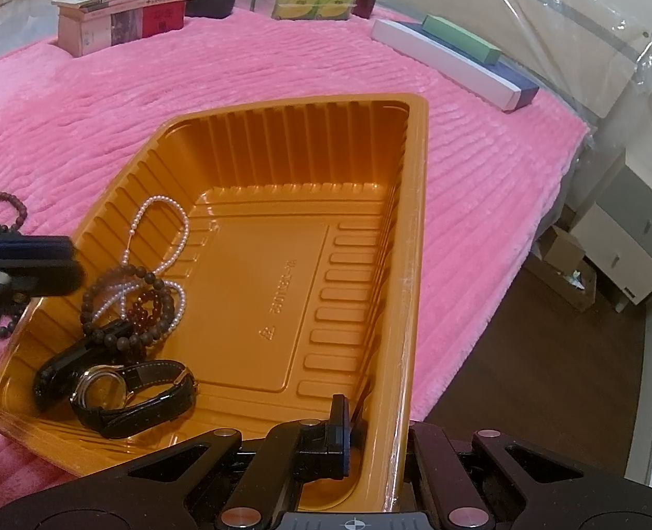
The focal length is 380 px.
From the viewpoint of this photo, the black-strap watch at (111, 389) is 17.8 centimetres away.
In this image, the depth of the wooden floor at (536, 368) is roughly 95.1 centimetres.
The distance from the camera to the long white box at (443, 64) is 72.0 centimetres.
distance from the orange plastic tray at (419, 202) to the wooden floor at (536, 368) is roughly 100.9 centimetres
